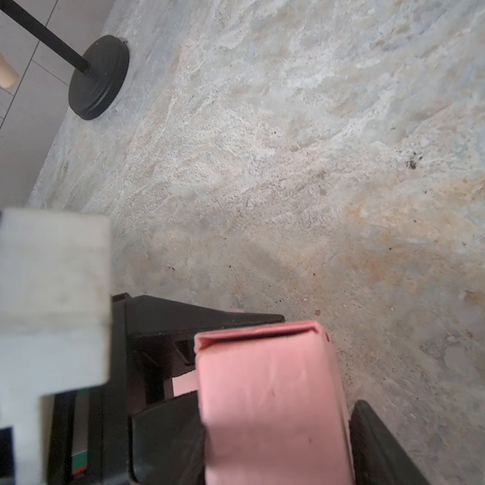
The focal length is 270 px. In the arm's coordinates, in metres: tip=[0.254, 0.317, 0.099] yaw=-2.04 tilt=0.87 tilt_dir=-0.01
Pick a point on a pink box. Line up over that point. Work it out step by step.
Pink box: pixel (273, 406)
Going straight down, the gripper lands at: (275, 417)
Gap right in the picture ≈ 0.006 m
Gap up in the picture ≈ 0.006 m
Picture right, in the arm's axes = (cos(yaw), sin(yaw)) = (cos(-2.04), sin(-2.04)) = (-0.452, -0.892)
Picture up, in the arm's axes = (-sin(yaw), cos(yaw)) = (0.892, -0.452)
Move = gap right × picture right + gap up × picture up = 0.006 × (-0.452, -0.892) + 0.006 × (0.892, -0.452) = (0.003, -0.008) m
New position = tip + move = (0.254, 0.317) + (0.003, -0.008) = (0.257, 0.309) m
Length of the move = √(0.003² + (-0.008)²) = 0.009 m
Already lined up (within 0.02 m)? 0.009 < 0.02, so yes
